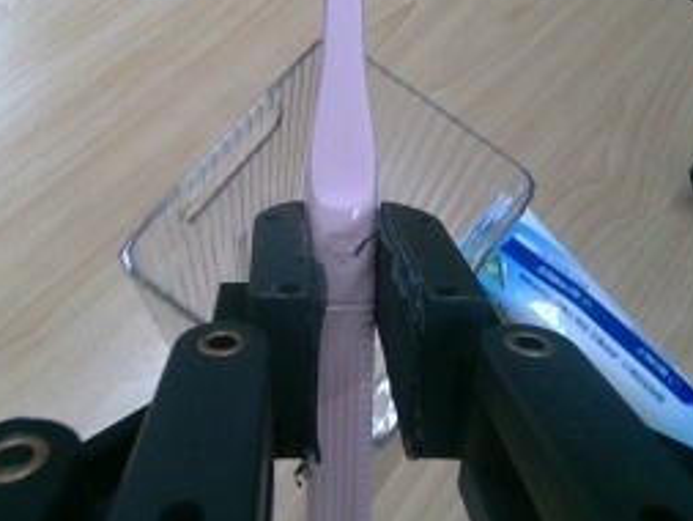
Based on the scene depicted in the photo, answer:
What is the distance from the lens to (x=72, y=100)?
31.6 centimetres

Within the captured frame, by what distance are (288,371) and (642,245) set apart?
0.304m

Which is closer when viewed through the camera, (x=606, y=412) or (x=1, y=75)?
(x=606, y=412)

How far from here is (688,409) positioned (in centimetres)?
25.9

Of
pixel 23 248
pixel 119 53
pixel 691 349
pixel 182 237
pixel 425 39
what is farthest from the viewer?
pixel 425 39

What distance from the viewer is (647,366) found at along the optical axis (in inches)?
10.51

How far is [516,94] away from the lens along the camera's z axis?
36.9 centimetres

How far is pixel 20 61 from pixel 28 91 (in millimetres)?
23

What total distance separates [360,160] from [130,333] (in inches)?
7.82

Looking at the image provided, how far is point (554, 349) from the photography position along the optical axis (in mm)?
77

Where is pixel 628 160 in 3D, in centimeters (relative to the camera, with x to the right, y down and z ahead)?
(16.4, -5.9, 36.0)

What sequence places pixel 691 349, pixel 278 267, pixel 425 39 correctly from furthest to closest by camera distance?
pixel 425 39 → pixel 691 349 → pixel 278 267

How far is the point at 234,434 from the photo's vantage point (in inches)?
2.37

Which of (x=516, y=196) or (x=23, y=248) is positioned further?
(x=23, y=248)

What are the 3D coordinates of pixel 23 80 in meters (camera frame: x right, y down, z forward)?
(-0.179, -0.099, 0.316)

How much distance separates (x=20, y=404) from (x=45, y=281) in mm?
58

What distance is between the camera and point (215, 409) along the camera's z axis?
0.063 metres

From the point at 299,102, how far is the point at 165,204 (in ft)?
0.231

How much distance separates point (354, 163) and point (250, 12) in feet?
0.993

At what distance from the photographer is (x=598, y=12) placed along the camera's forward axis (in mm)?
415

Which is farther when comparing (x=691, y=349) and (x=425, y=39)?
(x=425, y=39)

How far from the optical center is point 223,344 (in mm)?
77

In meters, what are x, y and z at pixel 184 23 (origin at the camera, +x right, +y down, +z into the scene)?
(-0.098, -0.143, 0.353)
